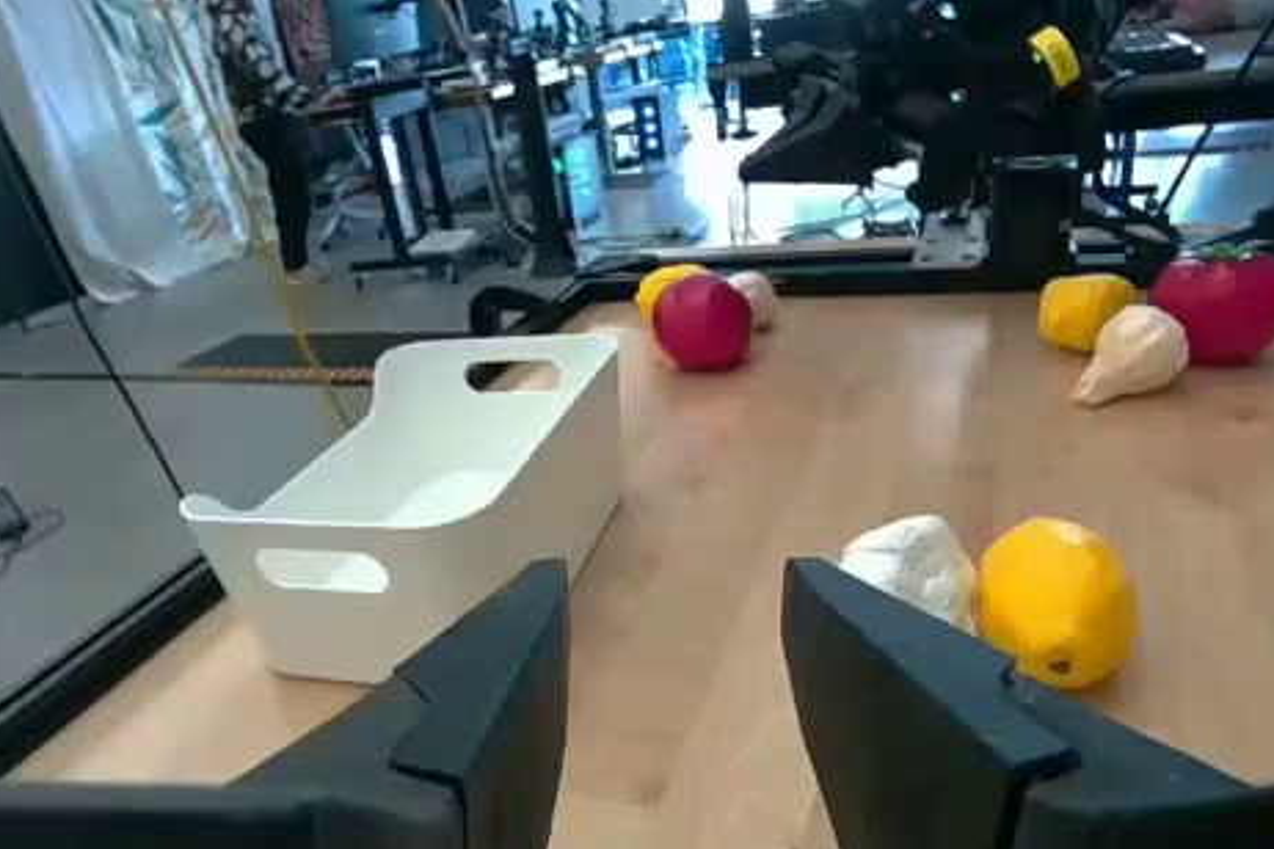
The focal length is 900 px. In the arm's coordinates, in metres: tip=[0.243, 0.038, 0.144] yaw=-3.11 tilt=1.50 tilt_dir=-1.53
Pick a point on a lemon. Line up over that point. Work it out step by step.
Lemon: at (1057, 591)
Going straight down, the gripper lands: below the image
Error right in the image ≈ 0.122 m
Error up in the image ≈ 0.158 m
Image right, in the arm's axes = (cos(yaw), sin(yaw)) = (cos(-3.11), sin(-3.11)) = (-1.000, -0.032)
Image up, in the arm's axes = (-sin(yaw), cos(yaw)) = (0.032, -1.000)
Move = error right · image right + error up · image up = 0.122 · (-1.000, -0.032) + 0.158 · (0.032, -1.000) = (-0.117, -0.162) m
New position = tip + move = (0.243, 0.038) + (-0.117, -0.162) = (0.126, -0.124) m
Length of the move = √((-0.117)² + (-0.162)²) = 0.200 m
Already lined up (within 0.02 m)? 0.200 ≥ 0.02, so no
